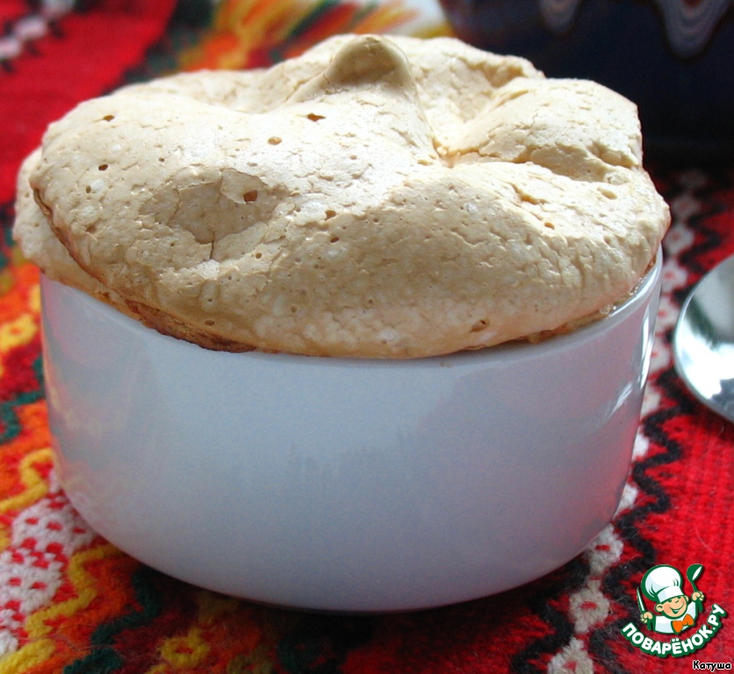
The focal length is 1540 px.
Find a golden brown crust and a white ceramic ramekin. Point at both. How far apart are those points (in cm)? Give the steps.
Golden brown crust: pixel (353, 203), depth ≈ 22.3 cm
White ceramic ramekin: pixel (345, 457), depth ≈ 22.5 cm
Offset across the image ≈ 3.7 cm
Depth offset = 22.5 - 22.3 = 0.2 cm
Straight-line distance = √(offset across the image² + depth offset²) = √(3.7² + 0.2²) = 3.7 cm
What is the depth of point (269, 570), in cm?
23.7
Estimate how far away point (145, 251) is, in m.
0.224
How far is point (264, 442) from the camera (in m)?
0.225
